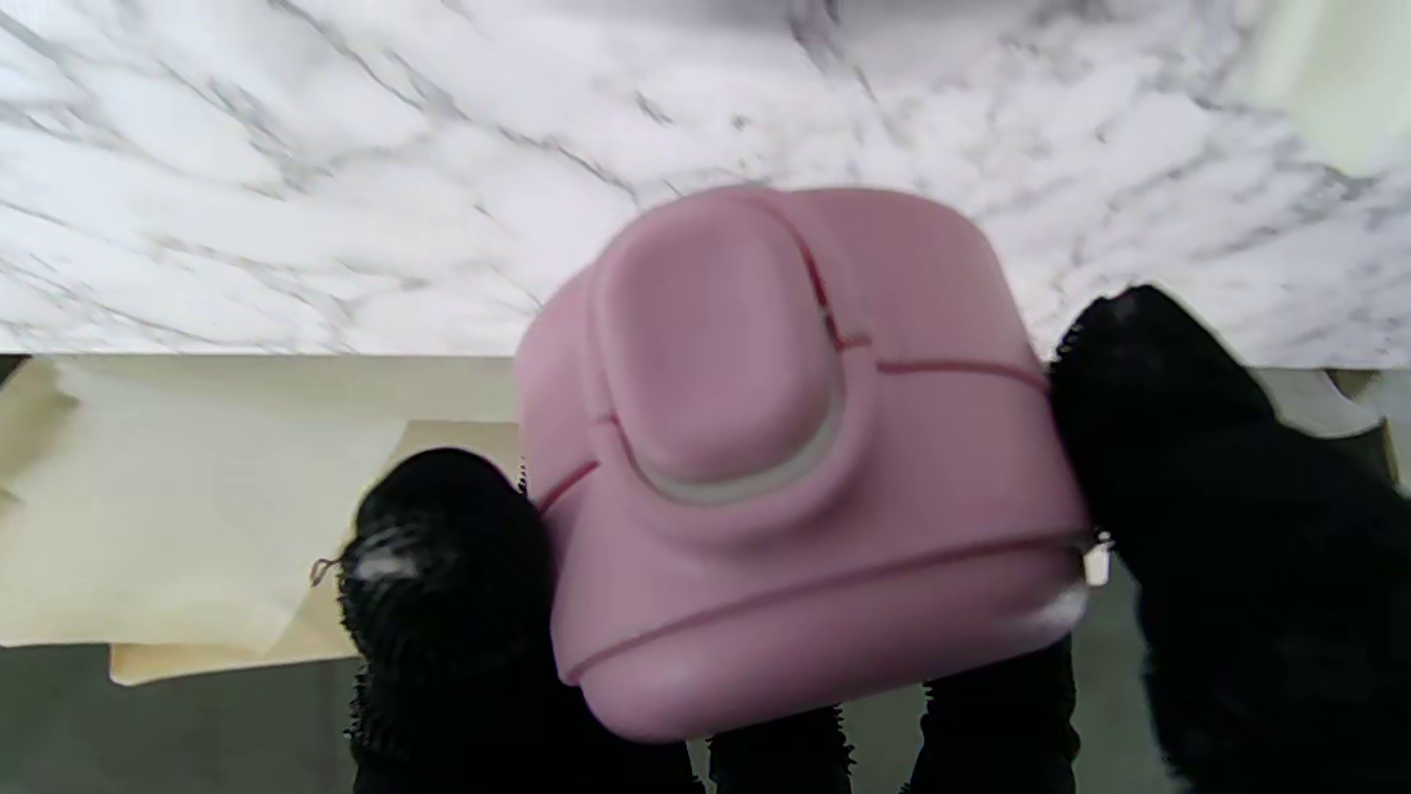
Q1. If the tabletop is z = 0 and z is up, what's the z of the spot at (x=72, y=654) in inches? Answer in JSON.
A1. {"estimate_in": 5.5}

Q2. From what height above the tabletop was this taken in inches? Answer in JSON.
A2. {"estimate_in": 4.4}

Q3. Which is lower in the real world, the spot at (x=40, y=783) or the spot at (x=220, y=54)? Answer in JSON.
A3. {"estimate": "spot at (x=220, y=54)"}

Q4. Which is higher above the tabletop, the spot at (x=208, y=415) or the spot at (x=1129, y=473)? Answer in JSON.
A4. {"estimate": "spot at (x=1129, y=473)"}

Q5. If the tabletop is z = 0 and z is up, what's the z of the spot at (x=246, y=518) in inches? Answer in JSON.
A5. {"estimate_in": 2.9}

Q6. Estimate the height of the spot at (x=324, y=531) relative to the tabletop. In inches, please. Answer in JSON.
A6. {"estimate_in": 3.2}

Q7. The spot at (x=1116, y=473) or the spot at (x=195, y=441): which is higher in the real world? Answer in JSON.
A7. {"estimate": "spot at (x=1116, y=473)"}

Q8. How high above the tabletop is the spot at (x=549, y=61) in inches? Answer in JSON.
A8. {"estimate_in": 0.0}

